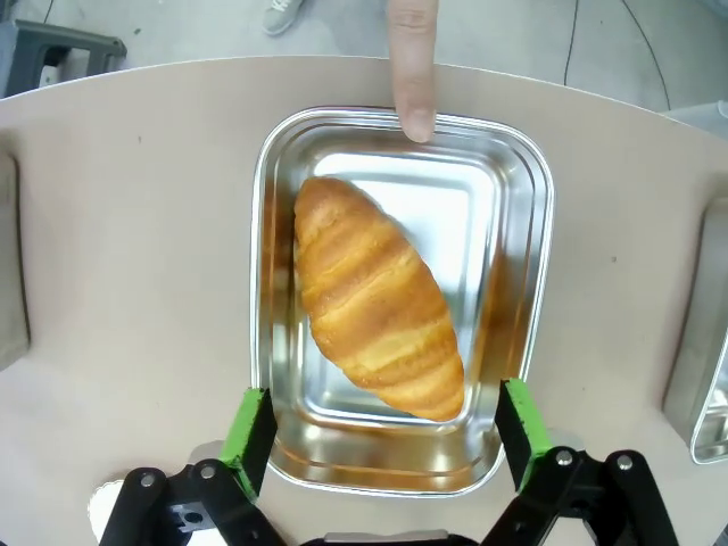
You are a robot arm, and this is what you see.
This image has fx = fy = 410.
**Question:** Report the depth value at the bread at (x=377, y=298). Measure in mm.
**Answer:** Roughly 184 millimetres.

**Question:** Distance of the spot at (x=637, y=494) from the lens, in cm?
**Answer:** 6.9 centimetres from the camera.

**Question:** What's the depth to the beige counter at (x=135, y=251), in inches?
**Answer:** It's 9.2 inches away.

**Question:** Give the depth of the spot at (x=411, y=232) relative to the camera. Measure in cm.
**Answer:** The spot at (x=411, y=232) sits about 22.1 centimetres away.

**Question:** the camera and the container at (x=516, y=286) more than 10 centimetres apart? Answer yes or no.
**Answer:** Yes

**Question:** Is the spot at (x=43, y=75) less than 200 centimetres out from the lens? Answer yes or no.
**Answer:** Yes

